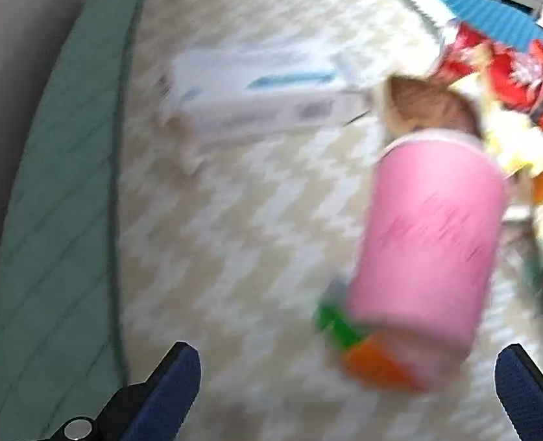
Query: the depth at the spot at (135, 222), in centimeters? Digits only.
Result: 20.6
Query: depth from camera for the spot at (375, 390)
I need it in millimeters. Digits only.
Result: 167
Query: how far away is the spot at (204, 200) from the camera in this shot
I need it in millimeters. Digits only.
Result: 217
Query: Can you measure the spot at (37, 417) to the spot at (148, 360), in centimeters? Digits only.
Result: 6.5
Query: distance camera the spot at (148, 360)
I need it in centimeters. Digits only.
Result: 16.7
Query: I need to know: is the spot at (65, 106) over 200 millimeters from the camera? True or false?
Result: true
